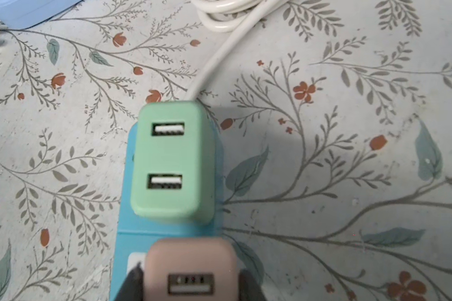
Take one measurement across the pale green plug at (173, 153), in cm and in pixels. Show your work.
Physical span ≈ 4.1 cm
Edges: (172, 222), (175, 102)
Span in pixels = √((175 − 172)² + (222 − 102)²) = 120 px
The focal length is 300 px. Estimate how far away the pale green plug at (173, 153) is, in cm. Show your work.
Depth = focal length × physical span / span in pixels = 300 × 4.1 / 120 = 10.2 cm
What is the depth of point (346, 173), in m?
0.165
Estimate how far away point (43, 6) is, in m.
0.234
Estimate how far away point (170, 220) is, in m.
0.108
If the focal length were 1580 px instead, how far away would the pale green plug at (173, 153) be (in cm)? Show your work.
Depth = focal length × physical span / span in pixels = 1580 × 4.1 / 120 = 54.0 cm
